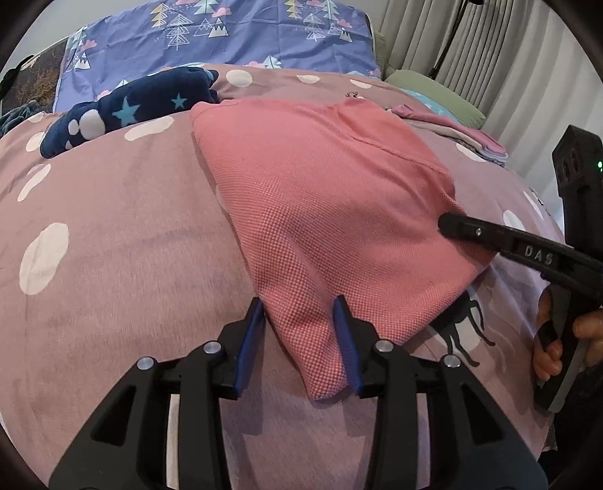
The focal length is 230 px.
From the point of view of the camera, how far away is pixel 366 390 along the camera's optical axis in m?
0.06

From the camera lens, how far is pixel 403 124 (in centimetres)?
19.9

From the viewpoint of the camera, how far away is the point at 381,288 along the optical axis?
129 mm

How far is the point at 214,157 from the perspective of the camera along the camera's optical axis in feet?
0.50

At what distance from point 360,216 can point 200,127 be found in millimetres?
158

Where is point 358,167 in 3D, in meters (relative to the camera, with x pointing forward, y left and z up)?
(0.169, -0.046, 0.060)

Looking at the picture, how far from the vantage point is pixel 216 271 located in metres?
0.12

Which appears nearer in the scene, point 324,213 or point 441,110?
point 324,213

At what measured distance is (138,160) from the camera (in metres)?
0.17

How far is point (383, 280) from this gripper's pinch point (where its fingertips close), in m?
0.05

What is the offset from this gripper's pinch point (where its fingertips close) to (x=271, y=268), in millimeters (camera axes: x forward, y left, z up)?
(-17, 13, 24)

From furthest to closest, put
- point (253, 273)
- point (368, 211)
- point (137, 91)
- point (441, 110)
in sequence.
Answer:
point (441, 110) > point (137, 91) > point (368, 211) > point (253, 273)

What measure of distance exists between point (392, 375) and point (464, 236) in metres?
0.14

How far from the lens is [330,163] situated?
162mm

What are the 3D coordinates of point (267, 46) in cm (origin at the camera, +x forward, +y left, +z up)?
(70.1, 13.4, 83.1)

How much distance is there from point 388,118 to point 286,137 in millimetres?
120

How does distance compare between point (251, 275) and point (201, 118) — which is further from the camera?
point (201, 118)

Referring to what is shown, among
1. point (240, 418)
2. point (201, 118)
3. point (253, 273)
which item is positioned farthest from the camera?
point (201, 118)

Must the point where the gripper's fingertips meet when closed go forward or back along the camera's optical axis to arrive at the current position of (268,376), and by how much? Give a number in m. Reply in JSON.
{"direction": "back", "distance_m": 0.033}

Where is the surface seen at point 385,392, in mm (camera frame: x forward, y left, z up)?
(56, -26, -44)

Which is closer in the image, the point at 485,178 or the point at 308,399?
the point at 308,399

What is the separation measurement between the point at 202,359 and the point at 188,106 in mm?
370

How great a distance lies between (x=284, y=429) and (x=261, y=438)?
0.01 metres

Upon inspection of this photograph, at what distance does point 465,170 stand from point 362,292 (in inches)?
10.99

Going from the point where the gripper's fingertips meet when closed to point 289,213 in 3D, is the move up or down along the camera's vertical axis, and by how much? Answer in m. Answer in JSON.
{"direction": "up", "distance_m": 0.052}

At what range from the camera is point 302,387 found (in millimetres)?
97

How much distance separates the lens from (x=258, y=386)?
94 mm
